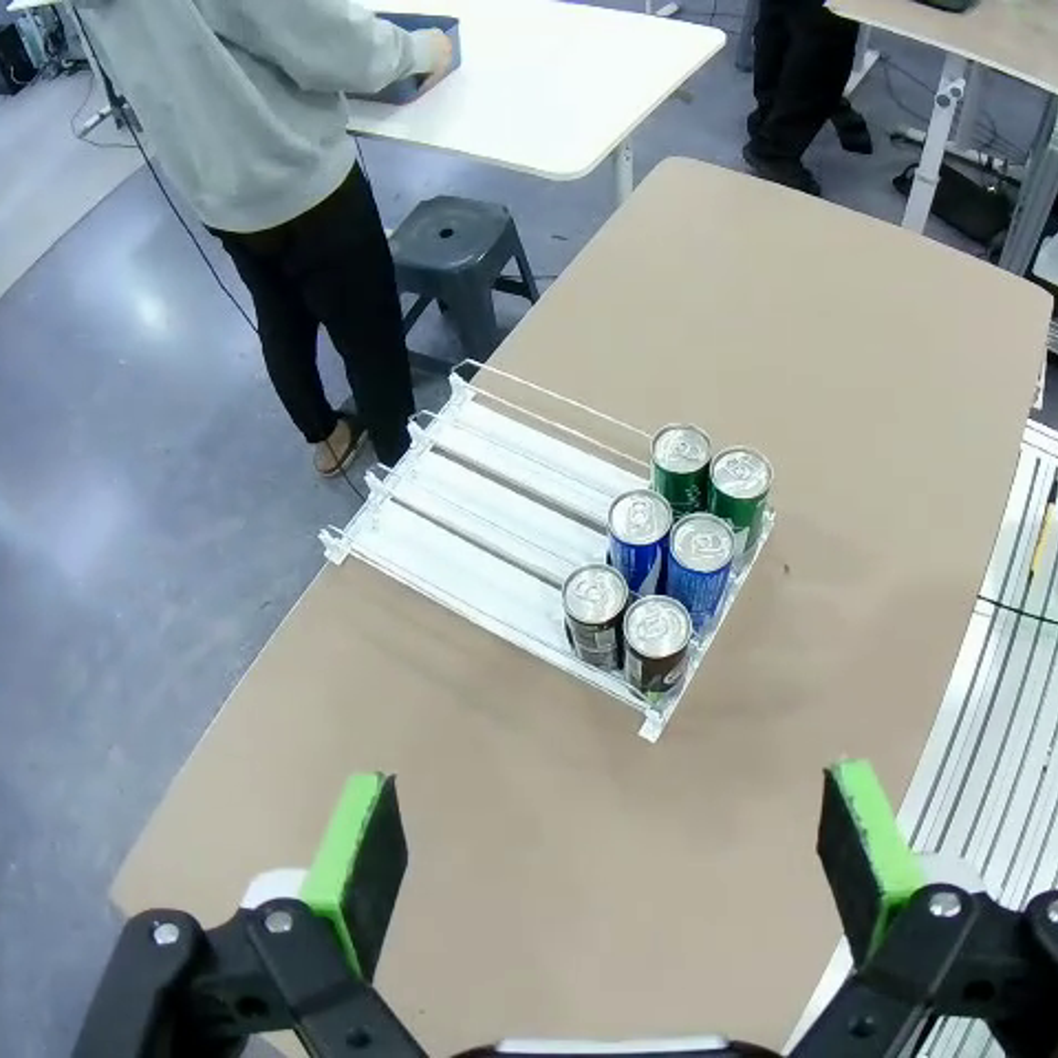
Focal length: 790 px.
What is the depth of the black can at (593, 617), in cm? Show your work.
Actual size ≈ 4.4 cm
Edge pixels: (565, 617), (622, 617)
Apparent size = 622 - 565 = 57 px
Distance from the camera = focal length × actual size / apparent size = 790 × 4.4 / 57 = 61.0 cm
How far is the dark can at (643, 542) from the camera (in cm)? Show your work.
Actual size ≈ 4.5 cm
Edge pixels: (609, 542), (666, 542)
Apparent size = 666 - 609 = 57 px
Distance from the camera = focal length × actual size / apparent size = 790 × 4.5 / 57 = 62.4 cm
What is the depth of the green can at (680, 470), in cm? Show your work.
Actual size ≈ 4.5 cm
Edge pixels: (653, 470), (708, 470)
Apparent size = 708 - 653 = 55 px
Distance from the camera = focal length × actual size / apparent size = 790 × 4.5 / 55 = 64.6 cm
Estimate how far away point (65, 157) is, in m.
2.911
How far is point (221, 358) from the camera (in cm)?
214.2
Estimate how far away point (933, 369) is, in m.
0.879
